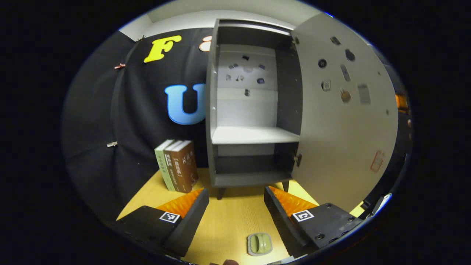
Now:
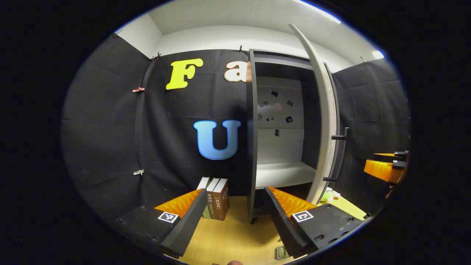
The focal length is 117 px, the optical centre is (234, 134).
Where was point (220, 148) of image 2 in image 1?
[189, 111]
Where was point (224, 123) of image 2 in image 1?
[195, 87]
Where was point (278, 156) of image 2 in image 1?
[248, 117]
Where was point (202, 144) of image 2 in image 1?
[172, 108]
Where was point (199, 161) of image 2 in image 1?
[169, 126]
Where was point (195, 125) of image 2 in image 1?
[166, 90]
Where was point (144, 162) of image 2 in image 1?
[118, 133]
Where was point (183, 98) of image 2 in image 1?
[158, 68]
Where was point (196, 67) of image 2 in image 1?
[174, 42]
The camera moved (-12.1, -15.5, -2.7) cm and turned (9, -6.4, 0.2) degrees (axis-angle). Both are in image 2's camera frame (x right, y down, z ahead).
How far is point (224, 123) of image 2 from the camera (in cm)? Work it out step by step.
Match in image 1: (195, 87)
Lens distortion: too large to triangulate
Estimated depth ≈ 81.3 cm
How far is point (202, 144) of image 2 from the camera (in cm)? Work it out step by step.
Match in image 1: (172, 108)
Lens distortion: too large to triangulate
Estimated depth ≈ 80.3 cm
